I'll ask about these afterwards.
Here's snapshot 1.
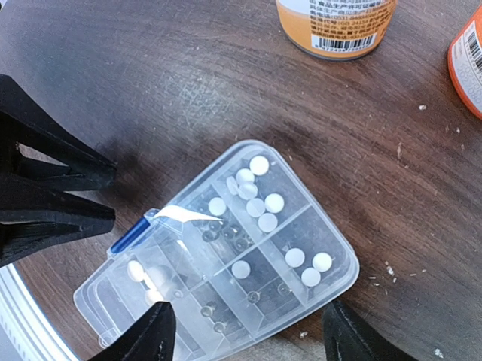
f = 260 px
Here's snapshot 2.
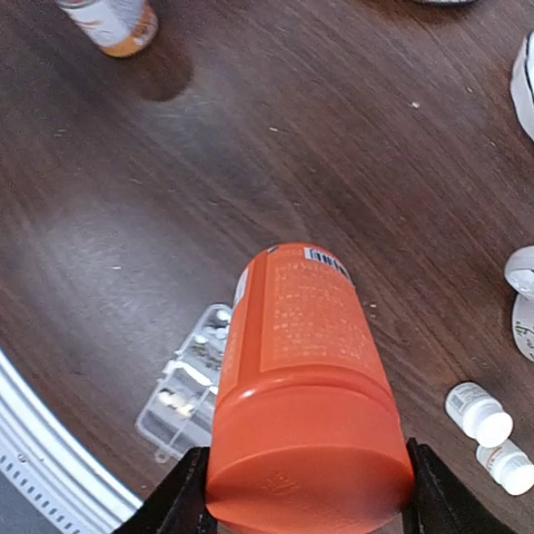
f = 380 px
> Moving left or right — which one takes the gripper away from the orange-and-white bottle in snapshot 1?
left
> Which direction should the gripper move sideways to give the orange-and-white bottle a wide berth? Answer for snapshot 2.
right
